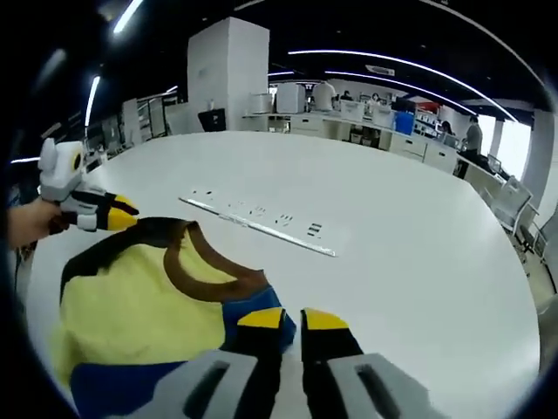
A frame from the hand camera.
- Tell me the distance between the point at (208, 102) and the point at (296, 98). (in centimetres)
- They're about 136.1 centimetres apart.
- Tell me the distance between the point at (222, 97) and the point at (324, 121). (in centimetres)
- They're about 152.1 centimetres apart.
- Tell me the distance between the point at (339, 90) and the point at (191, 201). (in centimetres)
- They're about 694.6 centimetres apart.
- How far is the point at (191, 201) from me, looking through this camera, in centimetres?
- 29.9 centimetres from the camera.
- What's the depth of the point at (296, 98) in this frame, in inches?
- Its depth is about 72.3 inches.
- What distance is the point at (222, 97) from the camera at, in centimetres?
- The depth is 206.1 centimetres.
